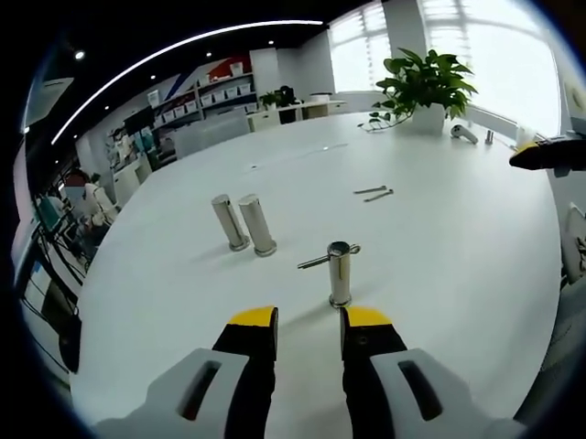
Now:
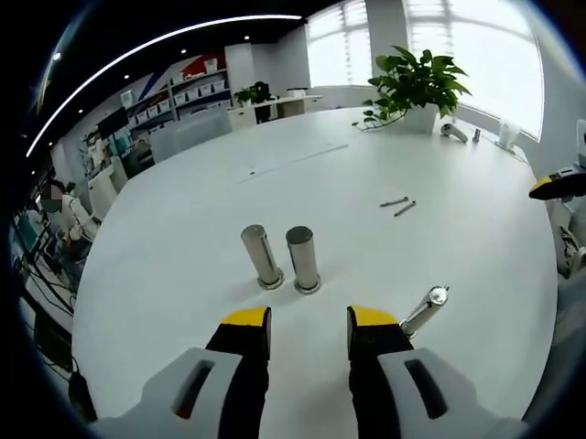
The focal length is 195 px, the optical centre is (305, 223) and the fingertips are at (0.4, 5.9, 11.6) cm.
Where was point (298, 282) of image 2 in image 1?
[256, 246]
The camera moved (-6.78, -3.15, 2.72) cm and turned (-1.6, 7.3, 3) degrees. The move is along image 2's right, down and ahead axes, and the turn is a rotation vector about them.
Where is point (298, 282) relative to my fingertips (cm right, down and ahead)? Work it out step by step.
Same point in image 1: (256, 246)
Lens distortion: small
Without the rotation = (256, 246) rotated by (1.6, -7.3, -3) degrees = (230, 245)
Disparity in x = 230 - 298 = -68 px
Pixels from centre = 230 - 305 = -75 px
Depth = (focal length · move right - pixels from centre · move ahead) / disparity = (195 · (-6.78) - (-75) · 2.72) / (-68) = (-1322.1 - (-204)) / (-68) = -1118.1 / (-68) = 16.4 cm
Right of the camera ≈ -0.6 cm
Down from the camera ≈ 5.2 cm
Offset = (right, down, depth) - fingertips = (-0.6, 5.2, 16.4) - (0.4, 5.9, 11.6) = (-1.0, -0.7, 4.8) cm
Would closing now pinch that exact spot? no
